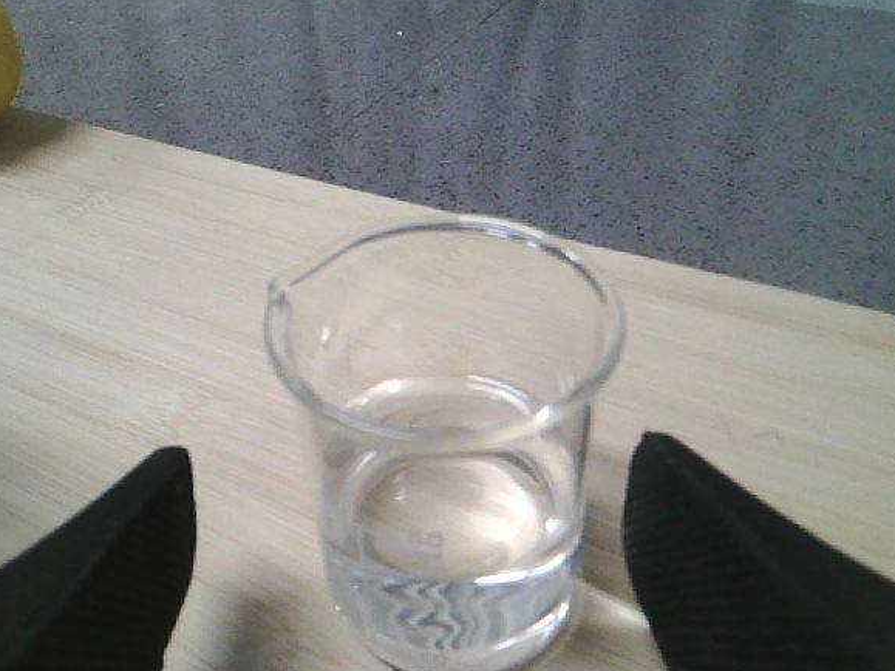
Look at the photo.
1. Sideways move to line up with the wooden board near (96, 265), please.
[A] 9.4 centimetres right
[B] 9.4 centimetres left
[B]
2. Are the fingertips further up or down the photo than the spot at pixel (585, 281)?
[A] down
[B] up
[A]
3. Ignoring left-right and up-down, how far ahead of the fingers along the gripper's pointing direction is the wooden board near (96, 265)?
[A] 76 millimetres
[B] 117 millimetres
[B]
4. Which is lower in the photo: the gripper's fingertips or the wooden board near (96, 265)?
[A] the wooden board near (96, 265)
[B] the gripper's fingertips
[B]
